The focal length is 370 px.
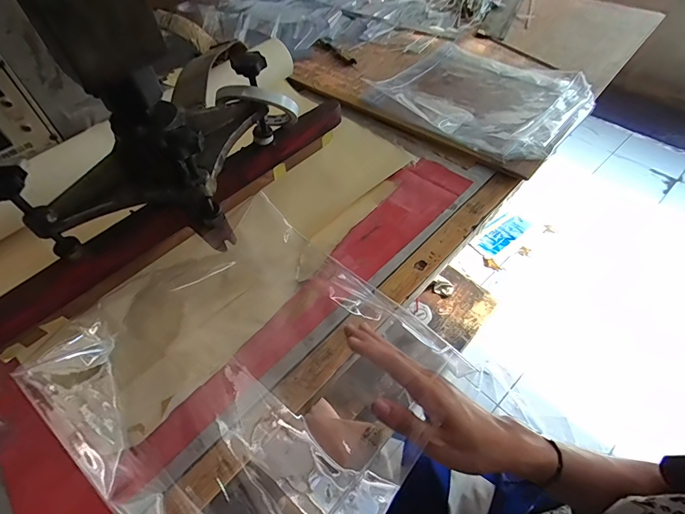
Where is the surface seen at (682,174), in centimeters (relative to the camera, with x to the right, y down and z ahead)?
(144.3, -35.1, 159.3)

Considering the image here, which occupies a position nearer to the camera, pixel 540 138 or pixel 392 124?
pixel 540 138

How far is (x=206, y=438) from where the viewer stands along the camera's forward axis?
0.349 metres

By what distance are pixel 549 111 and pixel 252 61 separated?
0.454m

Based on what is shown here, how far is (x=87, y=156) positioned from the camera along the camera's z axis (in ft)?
1.742

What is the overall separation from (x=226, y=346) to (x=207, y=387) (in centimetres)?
4.4

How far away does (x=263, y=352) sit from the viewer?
40.2 cm

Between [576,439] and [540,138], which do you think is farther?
[576,439]

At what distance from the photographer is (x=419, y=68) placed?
0.709 meters

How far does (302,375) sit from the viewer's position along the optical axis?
0.386 meters

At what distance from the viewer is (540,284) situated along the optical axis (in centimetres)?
160.4

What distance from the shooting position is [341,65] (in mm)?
741

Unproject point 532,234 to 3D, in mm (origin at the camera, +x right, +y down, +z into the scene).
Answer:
(769, -93, 1517)

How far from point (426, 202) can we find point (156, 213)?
33.0 cm

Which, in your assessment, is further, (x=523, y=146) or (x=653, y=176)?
(x=653, y=176)

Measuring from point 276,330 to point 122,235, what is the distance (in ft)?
0.591

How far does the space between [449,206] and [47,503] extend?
0.527 metres

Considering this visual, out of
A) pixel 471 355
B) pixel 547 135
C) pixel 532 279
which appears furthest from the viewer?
pixel 532 279

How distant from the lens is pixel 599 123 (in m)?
1.719

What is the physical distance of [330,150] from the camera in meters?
0.587

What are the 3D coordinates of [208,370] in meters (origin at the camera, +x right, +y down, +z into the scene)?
(-0.138, 0.116, 0.384)

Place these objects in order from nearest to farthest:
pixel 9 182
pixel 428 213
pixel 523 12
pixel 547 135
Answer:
pixel 9 182, pixel 428 213, pixel 547 135, pixel 523 12

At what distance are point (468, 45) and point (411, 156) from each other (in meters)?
0.350
